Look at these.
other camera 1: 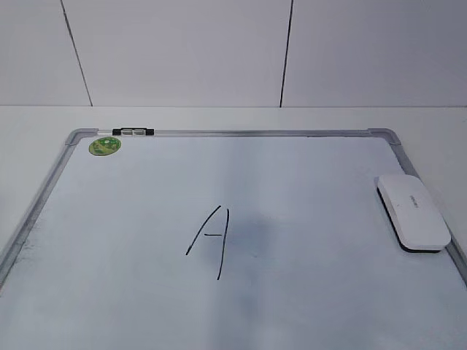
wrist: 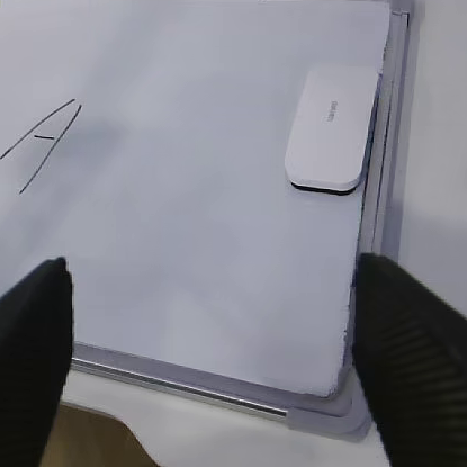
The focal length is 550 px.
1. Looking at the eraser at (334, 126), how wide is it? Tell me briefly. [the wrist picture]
Just about 63 millimetres.
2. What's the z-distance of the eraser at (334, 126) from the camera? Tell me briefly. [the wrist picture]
Approximately 450 millimetres.
